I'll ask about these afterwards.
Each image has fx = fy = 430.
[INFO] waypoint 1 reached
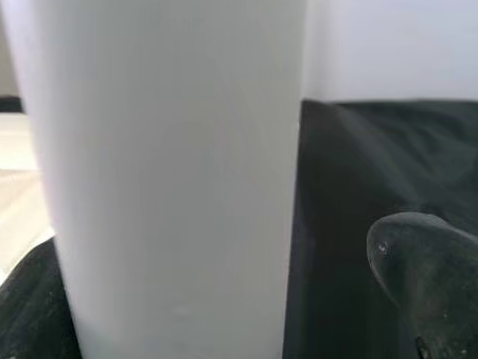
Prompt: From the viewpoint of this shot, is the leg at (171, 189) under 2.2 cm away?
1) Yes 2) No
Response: 2) No

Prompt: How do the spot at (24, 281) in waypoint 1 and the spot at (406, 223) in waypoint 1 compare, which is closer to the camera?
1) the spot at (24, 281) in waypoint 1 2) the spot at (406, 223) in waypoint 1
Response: 1) the spot at (24, 281) in waypoint 1

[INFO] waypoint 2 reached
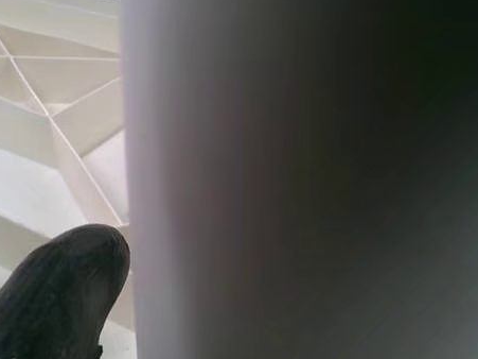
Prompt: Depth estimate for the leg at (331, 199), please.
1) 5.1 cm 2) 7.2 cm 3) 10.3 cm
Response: 1) 5.1 cm

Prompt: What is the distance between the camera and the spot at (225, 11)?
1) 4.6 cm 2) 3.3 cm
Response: 1) 4.6 cm

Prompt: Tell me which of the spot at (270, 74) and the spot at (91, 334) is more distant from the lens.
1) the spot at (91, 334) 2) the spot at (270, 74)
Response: 1) the spot at (91, 334)

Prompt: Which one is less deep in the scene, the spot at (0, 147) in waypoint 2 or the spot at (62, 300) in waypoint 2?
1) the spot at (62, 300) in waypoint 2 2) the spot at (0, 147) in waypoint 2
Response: 1) the spot at (62, 300) in waypoint 2

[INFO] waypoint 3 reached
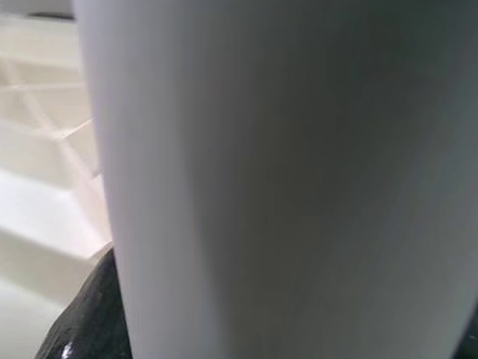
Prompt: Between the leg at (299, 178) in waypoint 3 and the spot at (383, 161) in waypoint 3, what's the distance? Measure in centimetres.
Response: 0.9 cm

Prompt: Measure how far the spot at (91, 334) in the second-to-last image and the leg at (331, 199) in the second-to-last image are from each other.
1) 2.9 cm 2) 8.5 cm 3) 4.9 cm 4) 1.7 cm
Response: 3) 4.9 cm

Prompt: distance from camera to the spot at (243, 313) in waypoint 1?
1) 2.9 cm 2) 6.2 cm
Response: 2) 6.2 cm

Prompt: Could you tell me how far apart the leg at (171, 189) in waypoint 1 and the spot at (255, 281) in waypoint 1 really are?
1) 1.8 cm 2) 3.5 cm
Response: 1) 1.8 cm

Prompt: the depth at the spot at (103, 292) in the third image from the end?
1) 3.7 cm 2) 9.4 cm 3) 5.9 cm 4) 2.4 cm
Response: 3) 5.9 cm

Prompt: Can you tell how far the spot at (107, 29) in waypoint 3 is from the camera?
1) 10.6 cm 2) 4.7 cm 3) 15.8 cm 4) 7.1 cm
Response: 2) 4.7 cm

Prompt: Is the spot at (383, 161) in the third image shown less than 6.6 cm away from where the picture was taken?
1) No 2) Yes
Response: 2) Yes

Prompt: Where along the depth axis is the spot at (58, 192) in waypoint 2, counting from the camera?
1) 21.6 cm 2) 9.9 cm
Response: 1) 21.6 cm

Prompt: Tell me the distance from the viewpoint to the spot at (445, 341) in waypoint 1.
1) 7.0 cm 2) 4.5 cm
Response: 1) 7.0 cm

